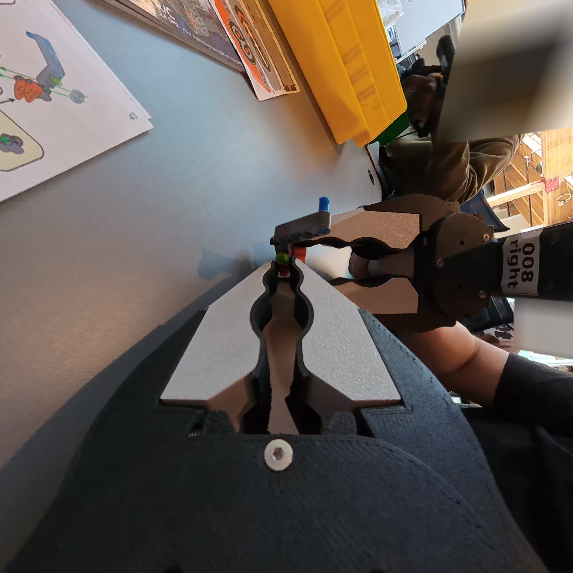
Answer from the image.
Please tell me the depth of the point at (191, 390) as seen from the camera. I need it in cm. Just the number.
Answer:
6.7
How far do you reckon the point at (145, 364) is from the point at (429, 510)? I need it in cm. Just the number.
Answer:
7.6
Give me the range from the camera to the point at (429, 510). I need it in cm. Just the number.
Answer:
4.3
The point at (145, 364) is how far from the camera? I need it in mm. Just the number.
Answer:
74
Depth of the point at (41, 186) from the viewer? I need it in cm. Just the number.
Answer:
8.2
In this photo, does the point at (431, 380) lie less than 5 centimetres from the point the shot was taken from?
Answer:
no
